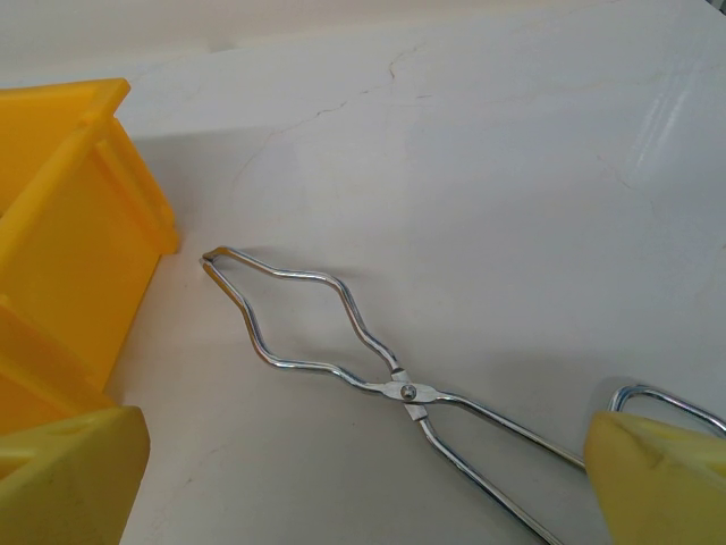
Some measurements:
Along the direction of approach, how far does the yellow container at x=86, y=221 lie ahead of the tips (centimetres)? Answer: 9.1
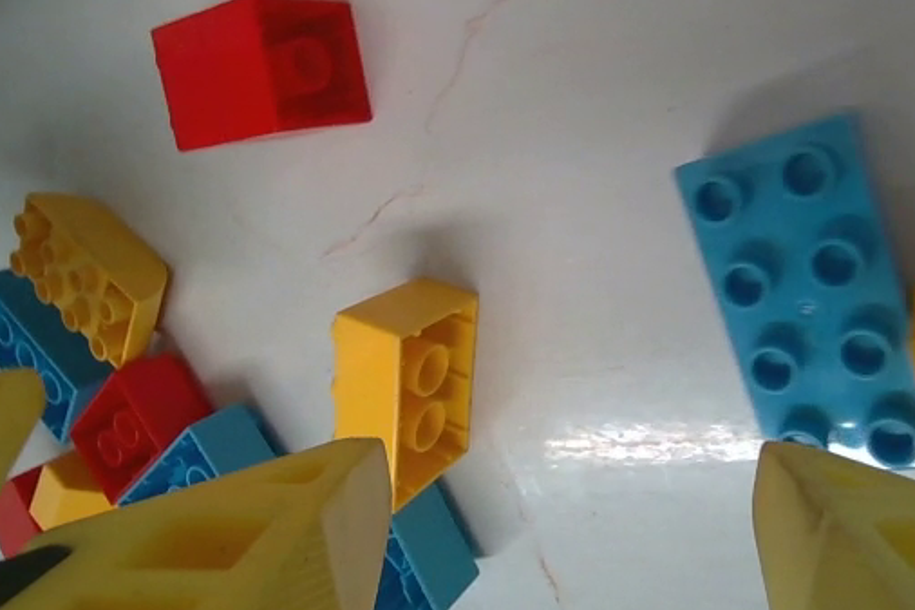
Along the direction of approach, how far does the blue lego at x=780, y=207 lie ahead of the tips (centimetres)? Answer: 4.3
